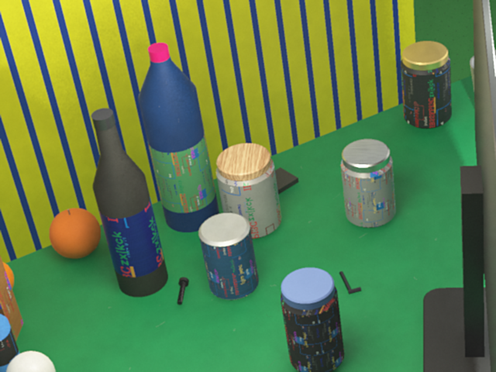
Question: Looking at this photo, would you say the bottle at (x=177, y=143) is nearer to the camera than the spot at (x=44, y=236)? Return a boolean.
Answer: true

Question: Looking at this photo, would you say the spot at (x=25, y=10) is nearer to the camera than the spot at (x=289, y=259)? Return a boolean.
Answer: false

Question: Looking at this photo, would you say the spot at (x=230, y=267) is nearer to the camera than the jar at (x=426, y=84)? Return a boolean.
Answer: true

